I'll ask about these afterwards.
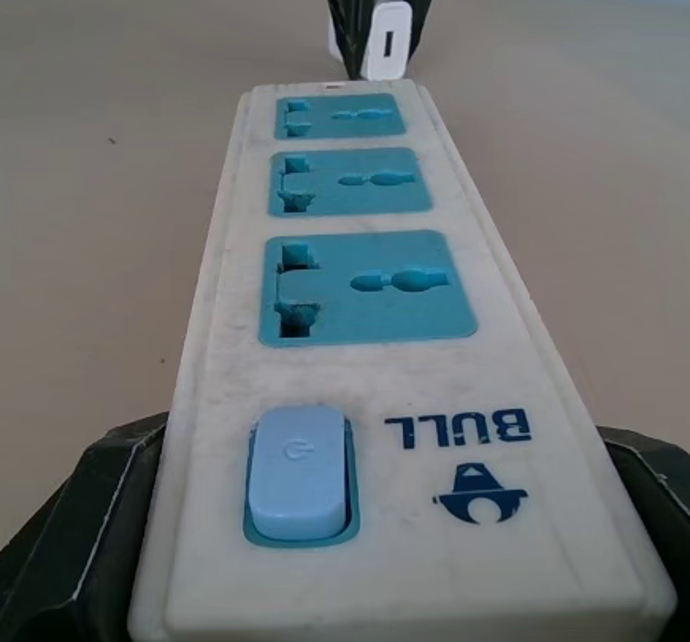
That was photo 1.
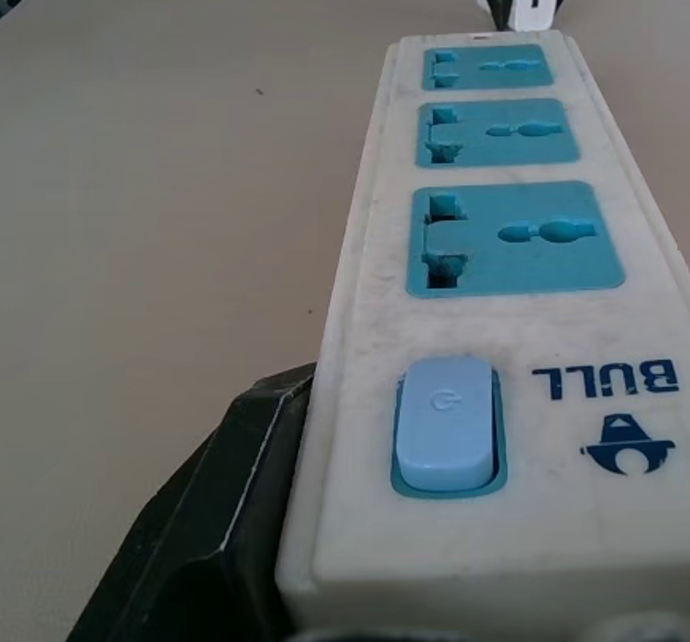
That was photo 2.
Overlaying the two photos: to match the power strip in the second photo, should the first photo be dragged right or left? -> right
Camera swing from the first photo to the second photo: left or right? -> left
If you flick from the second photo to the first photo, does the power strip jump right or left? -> left
